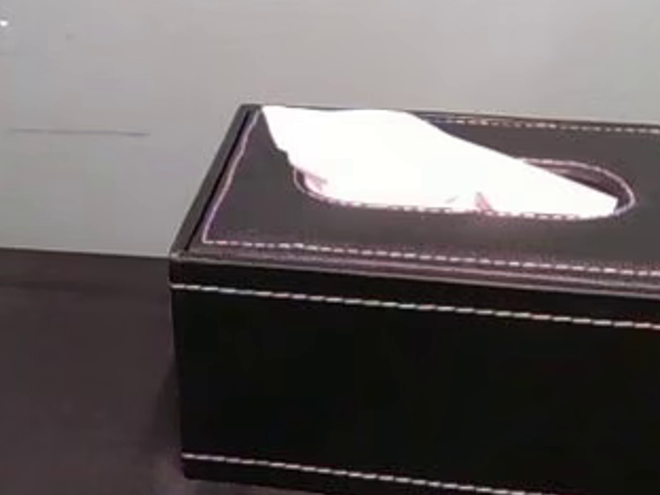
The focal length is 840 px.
what depth is the white tissue at pixel (430, 161) at
[centimetres]
=> 28.8
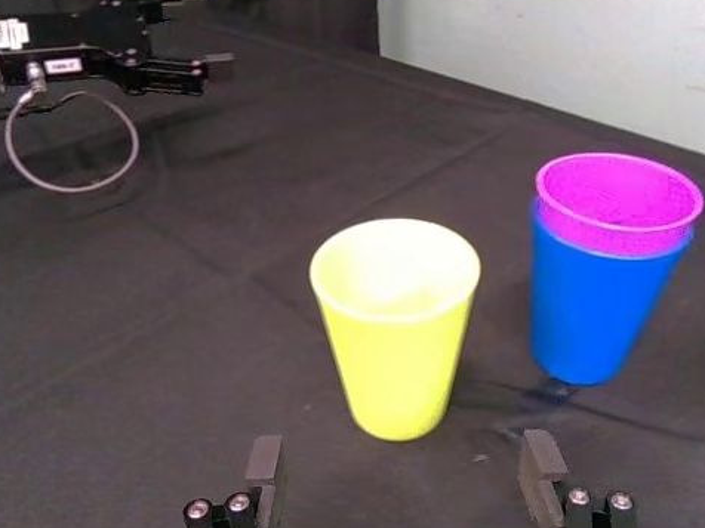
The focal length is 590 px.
what depth is the yellow-green cup at pixel (394, 327) at
[centimetres]
=> 20.0
